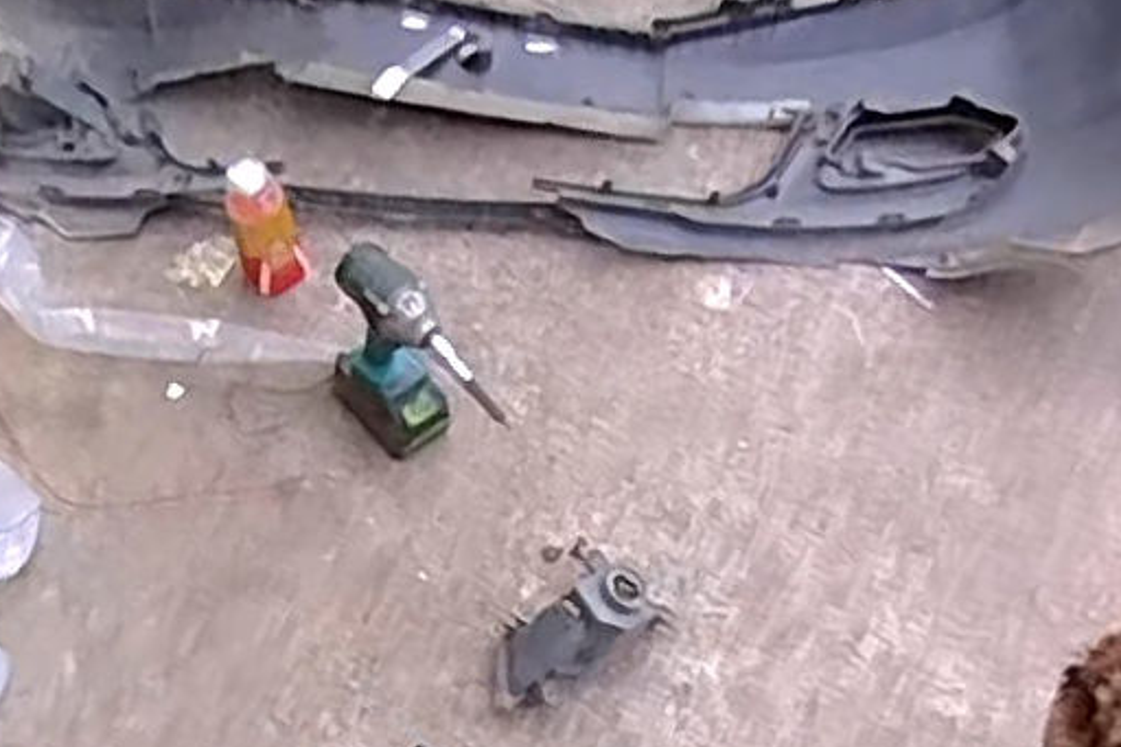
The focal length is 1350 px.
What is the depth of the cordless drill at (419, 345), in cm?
147.5
